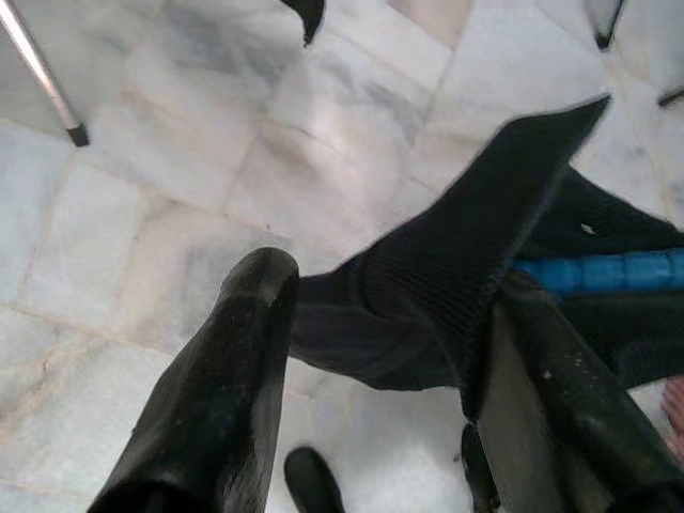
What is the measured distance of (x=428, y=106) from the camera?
0.874 metres

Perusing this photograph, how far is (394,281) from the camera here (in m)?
0.096

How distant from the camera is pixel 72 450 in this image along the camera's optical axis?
67.4 centimetres

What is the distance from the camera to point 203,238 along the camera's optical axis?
2.487 feet

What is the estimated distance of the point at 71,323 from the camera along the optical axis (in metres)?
0.707

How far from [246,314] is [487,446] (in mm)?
48

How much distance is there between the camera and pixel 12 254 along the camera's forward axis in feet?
2.344

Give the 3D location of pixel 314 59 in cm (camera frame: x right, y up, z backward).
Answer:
(-6.2, 38.5, -85.9)

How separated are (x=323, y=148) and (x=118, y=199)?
0.375 meters

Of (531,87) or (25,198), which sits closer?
(25,198)

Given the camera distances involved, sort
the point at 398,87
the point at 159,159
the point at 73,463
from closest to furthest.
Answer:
the point at 73,463 → the point at 159,159 → the point at 398,87

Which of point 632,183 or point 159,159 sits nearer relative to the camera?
point 159,159

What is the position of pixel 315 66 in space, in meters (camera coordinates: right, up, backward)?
(-0.059, 0.369, -0.856)

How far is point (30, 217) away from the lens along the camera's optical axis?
2.392 ft

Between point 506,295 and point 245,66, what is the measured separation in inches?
34.52

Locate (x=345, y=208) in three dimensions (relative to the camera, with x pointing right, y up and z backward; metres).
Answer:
(0.000, 0.084, -0.805)

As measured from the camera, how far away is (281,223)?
0.782 meters

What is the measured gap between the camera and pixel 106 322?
0.713 metres

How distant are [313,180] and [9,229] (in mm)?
518

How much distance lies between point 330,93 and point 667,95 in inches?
28.43

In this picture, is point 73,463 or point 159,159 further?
point 159,159

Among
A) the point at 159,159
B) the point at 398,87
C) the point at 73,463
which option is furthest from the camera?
the point at 398,87

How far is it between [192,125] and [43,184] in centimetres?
27.1
